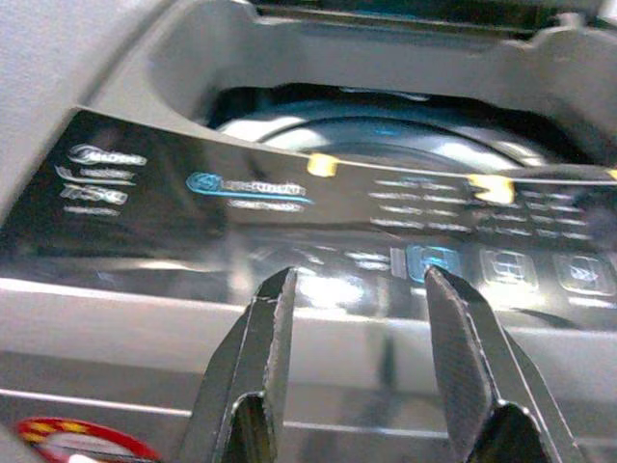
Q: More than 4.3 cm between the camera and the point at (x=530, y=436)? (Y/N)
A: Y
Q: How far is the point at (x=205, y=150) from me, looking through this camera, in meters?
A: The camera is 0.184 m from the point at (x=205, y=150).
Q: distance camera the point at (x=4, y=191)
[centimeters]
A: That's 16.0 cm.
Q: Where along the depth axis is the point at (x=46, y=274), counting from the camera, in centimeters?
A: Close to 14.0 cm.
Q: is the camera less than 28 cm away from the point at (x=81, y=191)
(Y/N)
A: Y
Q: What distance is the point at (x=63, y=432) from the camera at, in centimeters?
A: Somewhere near 17.1 cm.
